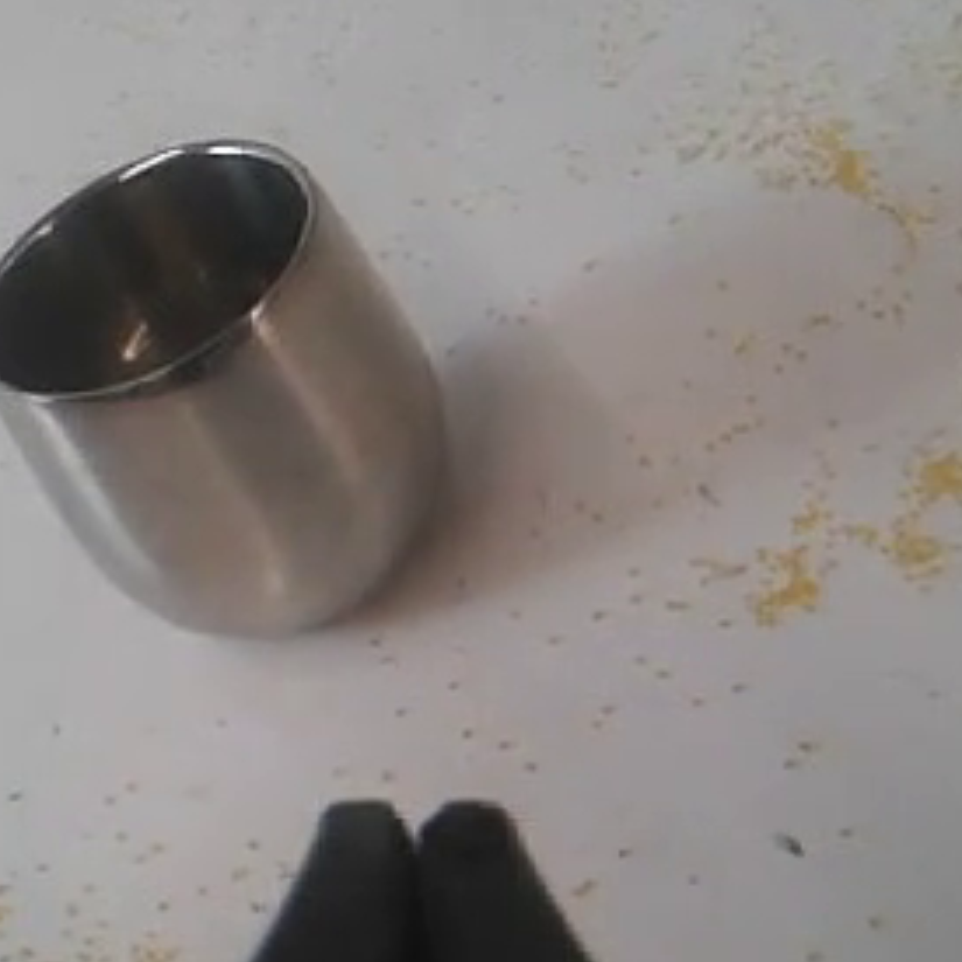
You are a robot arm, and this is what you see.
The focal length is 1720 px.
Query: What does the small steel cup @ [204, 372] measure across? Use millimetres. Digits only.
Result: 69
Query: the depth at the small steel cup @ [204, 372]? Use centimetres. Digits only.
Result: 27.8
